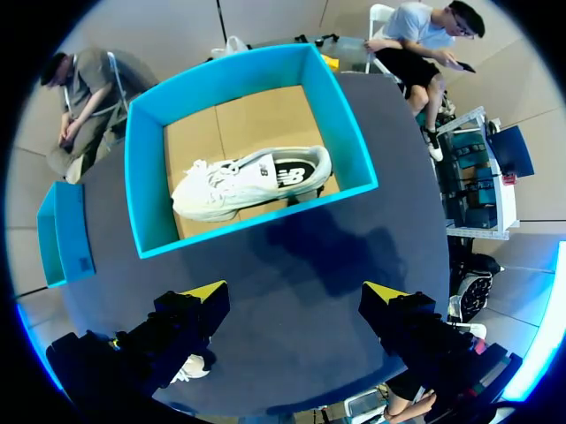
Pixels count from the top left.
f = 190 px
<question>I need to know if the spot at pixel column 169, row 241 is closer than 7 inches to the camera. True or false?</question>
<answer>false</answer>
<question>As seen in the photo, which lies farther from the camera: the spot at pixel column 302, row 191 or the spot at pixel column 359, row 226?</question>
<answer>spot at pixel column 359, row 226</answer>
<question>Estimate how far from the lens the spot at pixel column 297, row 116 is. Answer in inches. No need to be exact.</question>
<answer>14</answer>
